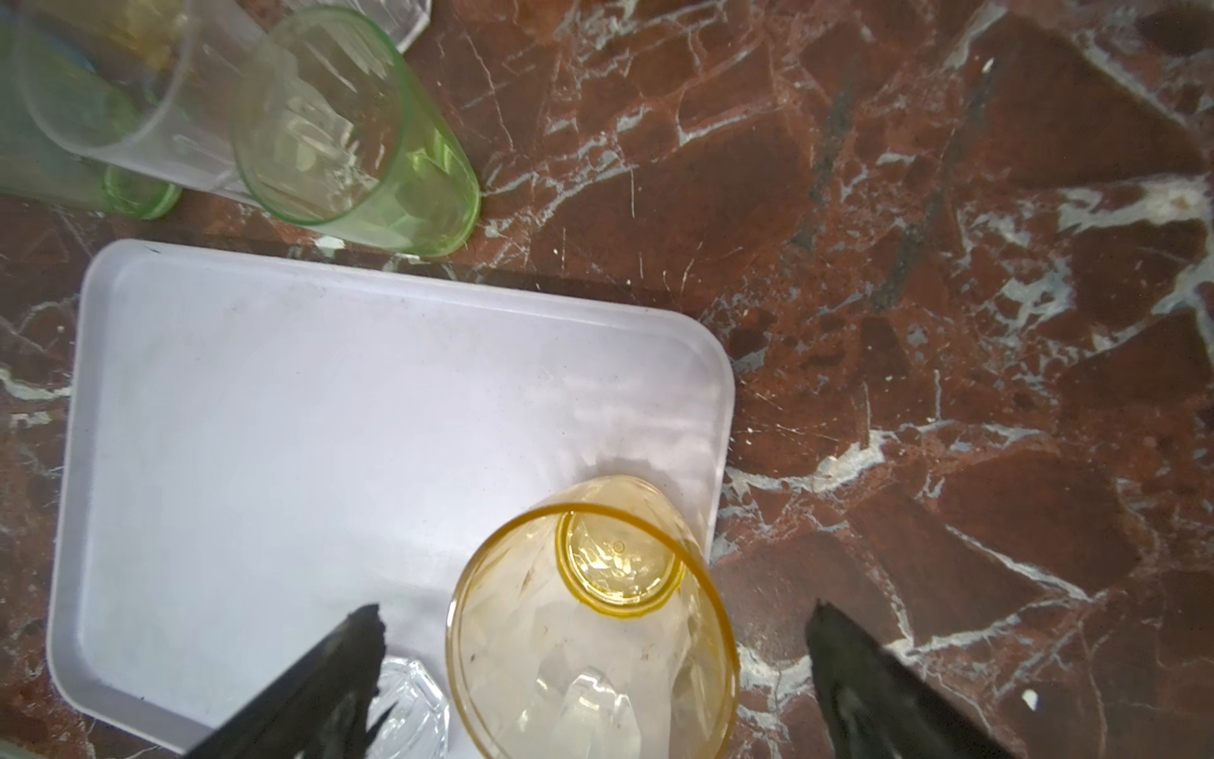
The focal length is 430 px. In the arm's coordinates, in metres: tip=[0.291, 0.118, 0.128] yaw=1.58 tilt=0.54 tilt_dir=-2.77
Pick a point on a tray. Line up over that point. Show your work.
Tray: at (294, 407)
Spot straight below the gripper: (643, 503)
Error right in the image ≈ -0.199 m
Error up in the image ≈ 0.040 m
Image right, in the arm's axes = (cos(yaw), sin(yaw)) = (cos(1.58), sin(1.58)) = (-0.009, 1.000)
Image up, in the arm's axes = (-sin(yaw), cos(yaw)) = (-1.000, -0.009)
Move = error right · image right + error up · image up = -0.199 · (-0.009, 1.000) + 0.040 · (-1.000, -0.009) = (-0.038, -0.199) m
Goal = tip + move = (0.291, 0.118) + (-0.038, -0.199) = (0.253, -0.081) m
Distance to move = √((-0.038)² + (-0.199)²) = 0.203 m
Lined up before moving (within 0.02 m)? 0.203 ≥ 0.02, so no
